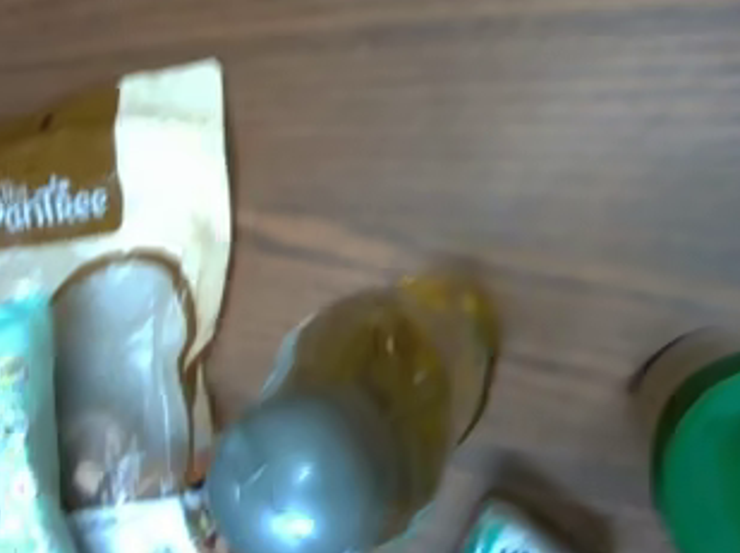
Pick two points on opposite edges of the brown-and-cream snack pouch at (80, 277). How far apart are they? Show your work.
Real size ≈ 16.2 cm
Endpoints: (50, 105), (121, 501)
Size in the image = √((121 - 50)² + (501 - 105)²) = 402 px
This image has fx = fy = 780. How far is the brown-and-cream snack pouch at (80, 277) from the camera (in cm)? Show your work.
Distance = focal length × real size / size in the image = 780 × 16.2 / 402 = 31.4 cm
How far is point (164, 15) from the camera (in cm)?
32.8
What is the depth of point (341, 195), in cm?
30.4
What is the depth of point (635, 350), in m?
0.28
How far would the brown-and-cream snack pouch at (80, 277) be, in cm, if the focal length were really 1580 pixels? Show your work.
Distance = focal length × real size / size in the image = 1580 × 16.2 / 402 = 63.7 cm
